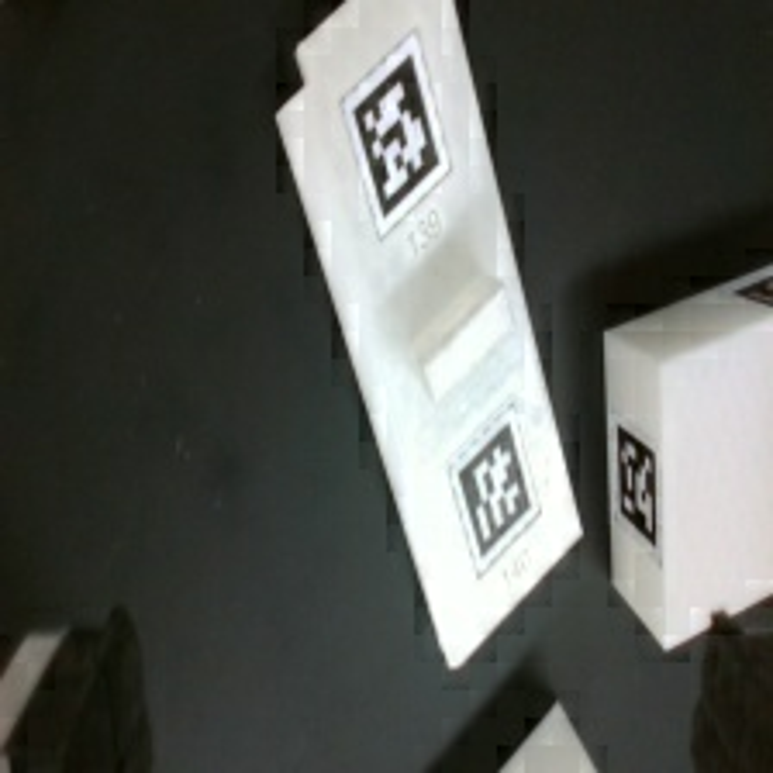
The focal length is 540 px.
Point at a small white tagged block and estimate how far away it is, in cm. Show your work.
Position in the image: (384, 139)
Edge pixels: (350, 345), (521, 304)
Apparent size = √((521 - 350)² + (345 - 304)²) = 176 px
True size ≈ 5.7 cm
Depth = focal length · true size / apparent size = 540 · 5.7 / 176 = 17.5 cm
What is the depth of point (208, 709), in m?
0.184
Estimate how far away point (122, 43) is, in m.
0.154
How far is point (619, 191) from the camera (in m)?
0.195
